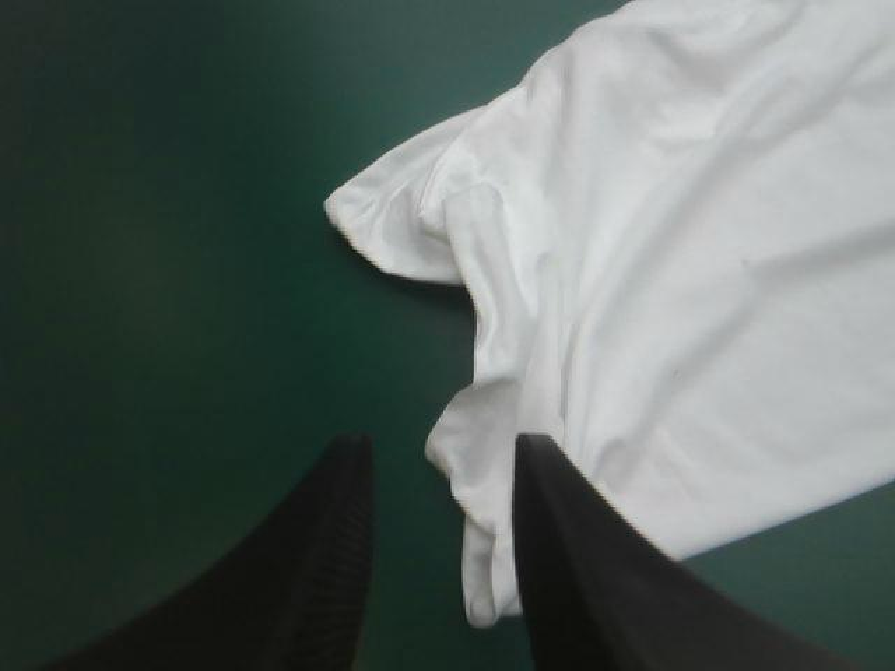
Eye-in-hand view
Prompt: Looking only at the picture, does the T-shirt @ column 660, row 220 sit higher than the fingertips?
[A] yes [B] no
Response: [A]

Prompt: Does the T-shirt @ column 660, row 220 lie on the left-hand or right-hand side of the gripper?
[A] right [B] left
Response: [A]

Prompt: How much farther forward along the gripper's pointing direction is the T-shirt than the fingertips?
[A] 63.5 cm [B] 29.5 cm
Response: [B]

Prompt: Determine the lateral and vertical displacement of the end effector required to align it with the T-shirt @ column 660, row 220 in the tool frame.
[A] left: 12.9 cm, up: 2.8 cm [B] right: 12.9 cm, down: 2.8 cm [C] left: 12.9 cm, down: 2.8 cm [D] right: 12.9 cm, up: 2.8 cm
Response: [B]

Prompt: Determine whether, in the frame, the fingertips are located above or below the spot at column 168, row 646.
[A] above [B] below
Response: [A]

